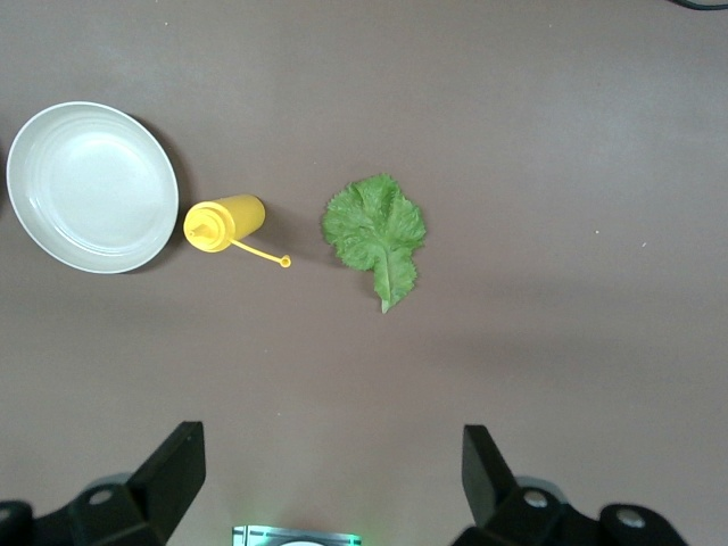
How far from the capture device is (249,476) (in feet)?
2.097

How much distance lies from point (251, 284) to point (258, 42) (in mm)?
286

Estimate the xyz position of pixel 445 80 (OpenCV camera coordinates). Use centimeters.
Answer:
(9.1, -22.5, 50.5)

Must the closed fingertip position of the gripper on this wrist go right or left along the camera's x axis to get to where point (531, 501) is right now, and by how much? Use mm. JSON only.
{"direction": "right", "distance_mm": 50}

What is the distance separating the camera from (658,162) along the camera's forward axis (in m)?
0.529

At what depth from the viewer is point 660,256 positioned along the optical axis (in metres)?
0.558

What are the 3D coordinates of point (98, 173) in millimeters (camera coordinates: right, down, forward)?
(-324, -123, 527)

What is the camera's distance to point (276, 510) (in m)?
0.655

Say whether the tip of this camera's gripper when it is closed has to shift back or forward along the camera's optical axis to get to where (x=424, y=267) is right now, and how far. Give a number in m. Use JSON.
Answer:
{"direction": "forward", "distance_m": 0.398}

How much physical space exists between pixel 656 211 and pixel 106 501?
0.625 meters

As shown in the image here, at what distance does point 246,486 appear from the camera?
0.644m

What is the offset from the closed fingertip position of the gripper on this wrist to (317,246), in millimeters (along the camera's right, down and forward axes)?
(-51, -96, 391)

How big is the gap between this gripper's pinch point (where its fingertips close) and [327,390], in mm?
454

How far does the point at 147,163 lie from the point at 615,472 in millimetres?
766

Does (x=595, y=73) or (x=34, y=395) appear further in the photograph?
(x=34, y=395)

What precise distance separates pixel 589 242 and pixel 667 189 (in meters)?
0.111

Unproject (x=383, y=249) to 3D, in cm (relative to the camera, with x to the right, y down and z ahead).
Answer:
(2.1, -3.1, 53.5)

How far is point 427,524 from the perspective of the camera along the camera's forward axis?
661 millimetres

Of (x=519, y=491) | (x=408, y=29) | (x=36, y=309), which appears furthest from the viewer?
(x=36, y=309)

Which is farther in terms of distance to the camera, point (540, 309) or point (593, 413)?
point (593, 413)

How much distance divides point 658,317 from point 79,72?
2.553ft

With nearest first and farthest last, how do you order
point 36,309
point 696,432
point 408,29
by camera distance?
point 408,29 → point 36,309 → point 696,432

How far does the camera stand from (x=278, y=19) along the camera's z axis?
489 mm

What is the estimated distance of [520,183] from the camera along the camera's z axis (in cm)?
53.5

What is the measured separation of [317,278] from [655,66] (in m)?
0.469

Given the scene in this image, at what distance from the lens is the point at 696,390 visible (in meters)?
0.606

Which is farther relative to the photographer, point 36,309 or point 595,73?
point 36,309
